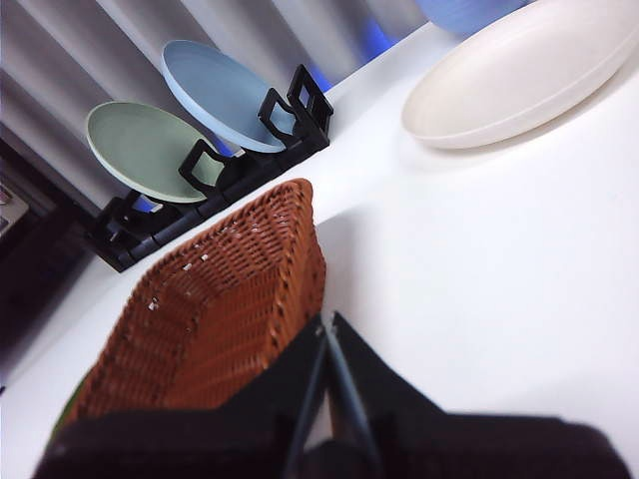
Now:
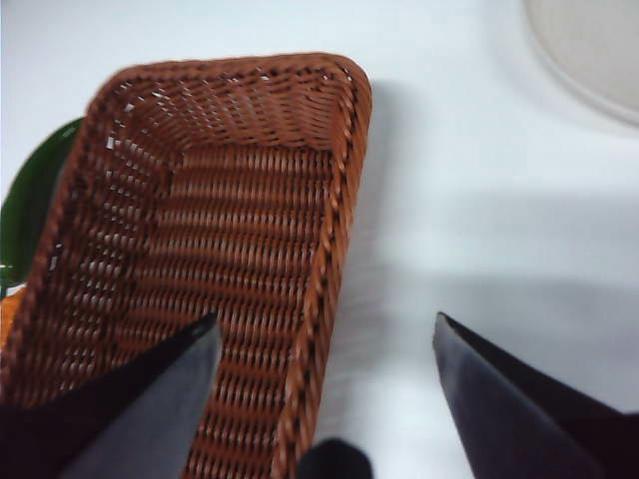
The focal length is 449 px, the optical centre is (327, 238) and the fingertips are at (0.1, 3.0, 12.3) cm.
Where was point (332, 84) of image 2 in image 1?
[289, 195]
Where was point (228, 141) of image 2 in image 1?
[237, 284]
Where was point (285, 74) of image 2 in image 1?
[260, 206]
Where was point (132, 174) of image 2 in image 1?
[166, 324]
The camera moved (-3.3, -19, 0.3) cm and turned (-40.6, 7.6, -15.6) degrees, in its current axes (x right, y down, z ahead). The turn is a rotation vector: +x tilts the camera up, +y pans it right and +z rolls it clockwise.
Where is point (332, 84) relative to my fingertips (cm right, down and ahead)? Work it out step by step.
Same point in image 1: (289, 195)
Lens distortion: small
With the camera's turn undone = (289, 195) rotated by (40.6, -7.6, 15.6) degrees = (273, -257)
Shift in y = -257 - 84 = -341 px
Pixels from centre = -257 - 238 = -495 px
Depth = (focal length · move down - pixels from centre · move ahead) / shift = (449 · (-19) - (-495) · 0.3) / (-341) = (-8531 - (-148.5)) / (-341) = -8382.5 / (-341) = 24.6 cm
Right of the camera = (x - centre x) · depth / focal length = (332 - 327) · 24.6 / 449 = 0.3 cm
Down from the camera = (y - centre y) · depth / focal length = (84 - 238) · 24.6 / 449 = -8.4 cm
From the fingertips = (right, down, depth) - fingertips = (0.3, -8.4, 24.6) - (0.1, 3.0, 12.3) = (0.2, -11.4, 12.3) cm
Between the fingers? no
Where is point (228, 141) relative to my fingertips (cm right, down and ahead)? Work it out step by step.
Same point in image 1: (237, 284)
Lens distortion: small
With the camera's turn undone = (237, 284) rotated by (40.6, -7.6, 15.6) degrees = (182, -124)
Shift in y = -124 - 141 = -265 px
Pixels from centre = -124 - 238 = -362 px
Depth = (focal length · move down - pixels from centre · move ahead) / shift = (449 · (-19) - (-362) · 0.3) / (-265) = (-8531 - (-108.6)) / (-265) = -8422.4 / (-265) = 31.8 cm
Right of the camera = (x - centre x) · depth / focal length = (228 - 327) · 31.8 / 449 = -7.0 cm
Down from the camera = (y - centre y) · depth / focal length = (141 - 238) · 31.8 / 449 = -6.9 cm
From the fingertips = (right, down, depth) - fingertips = (-7.0, -6.9, 31.8) - (0.1, 3.0, 12.3) = (-7.1, -9.9, 19.5) cm
Between the fingers? no
